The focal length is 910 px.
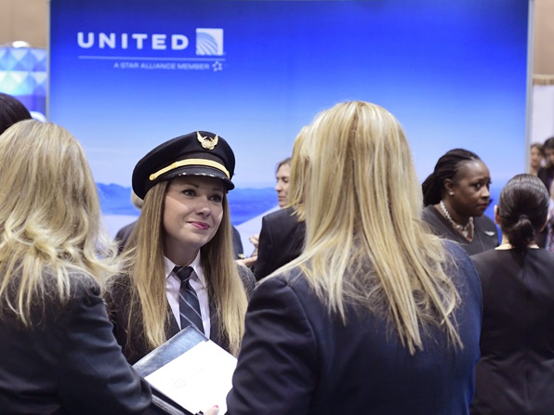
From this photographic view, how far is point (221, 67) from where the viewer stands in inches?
221

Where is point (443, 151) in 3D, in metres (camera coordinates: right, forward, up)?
(1.02, 5.51, 0.34)

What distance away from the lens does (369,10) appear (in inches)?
219

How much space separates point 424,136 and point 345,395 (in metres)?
4.23

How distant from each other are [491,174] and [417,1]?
1.14 m

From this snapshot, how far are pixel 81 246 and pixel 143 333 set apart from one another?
356 mm

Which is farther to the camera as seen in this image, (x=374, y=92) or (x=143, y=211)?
(x=374, y=92)

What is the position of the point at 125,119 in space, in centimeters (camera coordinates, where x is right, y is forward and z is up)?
(-93, 559, 54)

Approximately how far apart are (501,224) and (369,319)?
1.85 meters

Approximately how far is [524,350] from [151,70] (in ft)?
10.8

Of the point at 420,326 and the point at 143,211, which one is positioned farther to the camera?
the point at 143,211

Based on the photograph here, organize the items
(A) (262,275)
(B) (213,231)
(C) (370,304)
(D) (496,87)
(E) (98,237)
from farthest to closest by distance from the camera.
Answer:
(D) (496,87) > (A) (262,275) > (B) (213,231) > (E) (98,237) > (C) (370,304)

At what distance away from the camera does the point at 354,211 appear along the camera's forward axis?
1.51 m

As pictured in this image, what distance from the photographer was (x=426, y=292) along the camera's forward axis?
4.94 ft

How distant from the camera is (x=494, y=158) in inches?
215

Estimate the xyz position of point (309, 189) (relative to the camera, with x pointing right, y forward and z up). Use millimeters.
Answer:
(57, 1561, 30)

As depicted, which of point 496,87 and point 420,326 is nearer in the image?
point 420,326

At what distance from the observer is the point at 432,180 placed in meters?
4.10

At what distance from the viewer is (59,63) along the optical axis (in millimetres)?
5510

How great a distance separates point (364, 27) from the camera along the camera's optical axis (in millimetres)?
5556

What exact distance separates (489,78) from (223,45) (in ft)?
5.35

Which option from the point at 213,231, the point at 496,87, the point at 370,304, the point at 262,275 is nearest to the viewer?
the point at 370,304

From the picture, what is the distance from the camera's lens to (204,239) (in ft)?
7.26
